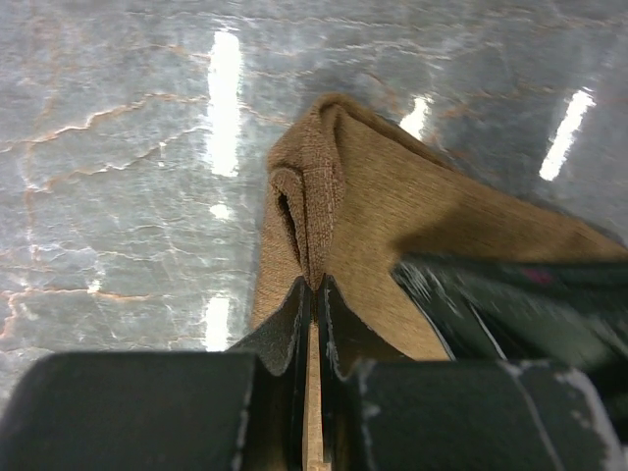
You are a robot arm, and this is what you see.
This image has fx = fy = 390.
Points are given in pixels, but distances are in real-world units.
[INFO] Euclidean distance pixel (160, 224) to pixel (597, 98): 204 mm.
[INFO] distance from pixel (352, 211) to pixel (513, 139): 77 mm.
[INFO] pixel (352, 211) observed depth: 180 mm.
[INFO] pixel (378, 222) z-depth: 182 mm.
